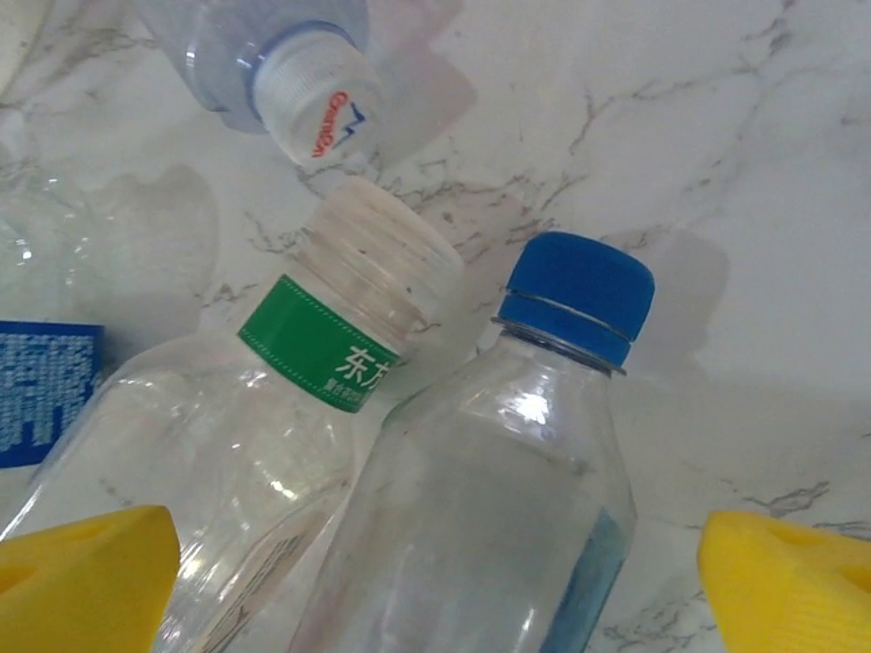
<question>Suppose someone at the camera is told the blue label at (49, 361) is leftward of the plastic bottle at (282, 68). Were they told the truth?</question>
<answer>yes</answer>
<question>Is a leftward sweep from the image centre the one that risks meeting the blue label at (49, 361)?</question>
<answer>yes</answer>
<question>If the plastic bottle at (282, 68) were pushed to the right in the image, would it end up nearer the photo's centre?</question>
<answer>yes</answer>
